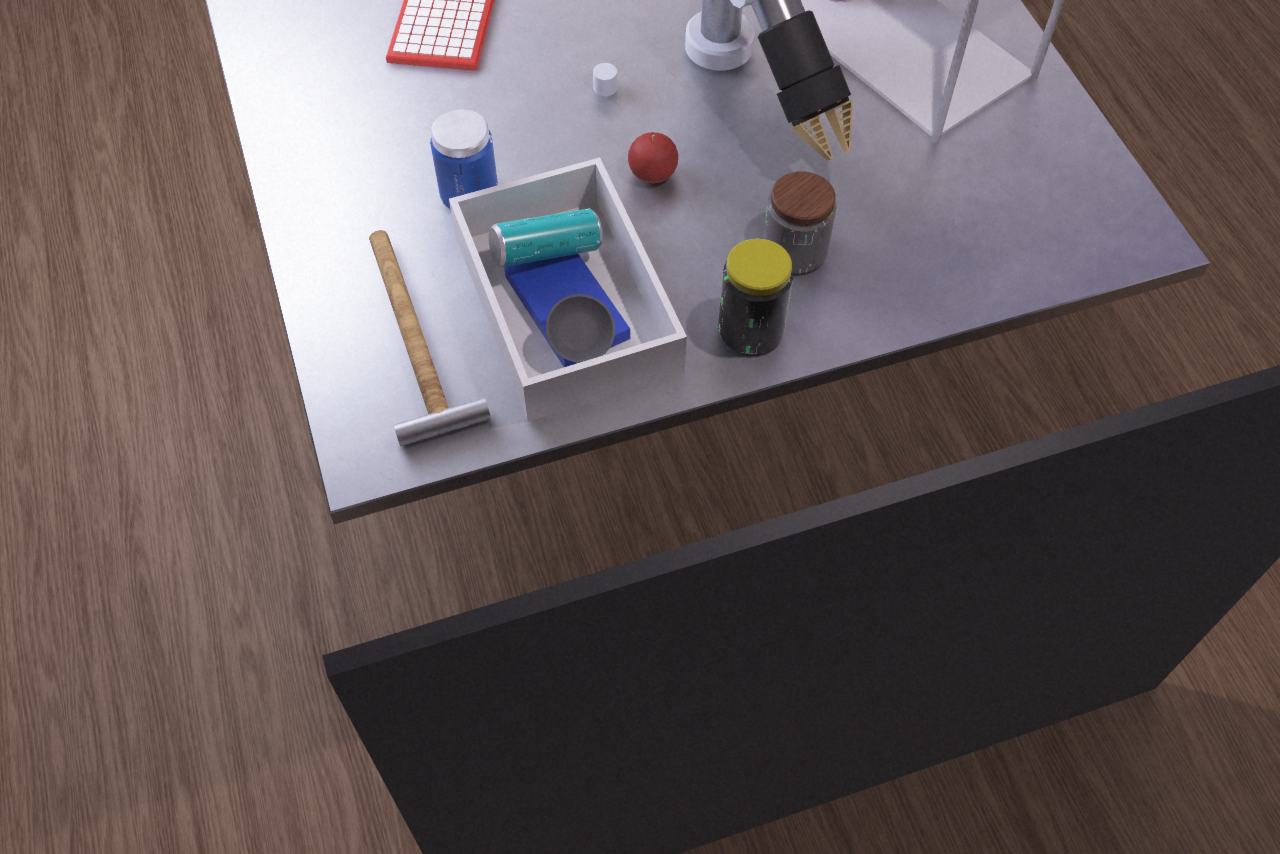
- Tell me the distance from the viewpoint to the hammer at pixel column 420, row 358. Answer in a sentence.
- Looking through the camera, the hammer at pixel column 420, row 358 is about 1.57 meters away.
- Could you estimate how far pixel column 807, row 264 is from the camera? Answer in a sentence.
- Relative to the camera, pixel column 807, row 264 sits at a depth of 1.66 meters.
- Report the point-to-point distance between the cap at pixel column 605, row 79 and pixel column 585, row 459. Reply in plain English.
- Straight-line distance, the cap at pixel column 605, row 79 to pixel column 585, row 459: 0.78 meters.
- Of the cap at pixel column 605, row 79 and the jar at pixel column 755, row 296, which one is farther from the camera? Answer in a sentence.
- In this photo, of the jar at pixel column 755, row 296 and the cap at pixel column 605, row 79, the more distant one is the cap.
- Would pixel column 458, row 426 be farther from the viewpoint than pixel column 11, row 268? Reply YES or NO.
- NO.
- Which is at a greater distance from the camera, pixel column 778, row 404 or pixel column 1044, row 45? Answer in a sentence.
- Between pixel column 778, row 404 and pixel column 1044, row 45, the object deeper in the scene is pixel column 778, row 404.
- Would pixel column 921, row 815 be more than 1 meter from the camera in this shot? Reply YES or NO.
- YES.
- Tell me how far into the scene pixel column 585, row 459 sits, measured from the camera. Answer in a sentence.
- From the lens, pixel column 585, row 459 is about 2.38 meters away.
